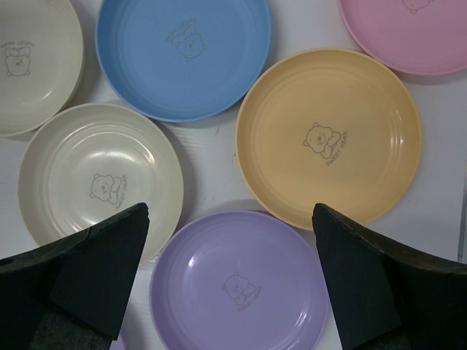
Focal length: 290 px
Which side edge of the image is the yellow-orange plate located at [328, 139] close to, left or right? right
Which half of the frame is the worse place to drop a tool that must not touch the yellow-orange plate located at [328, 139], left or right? right
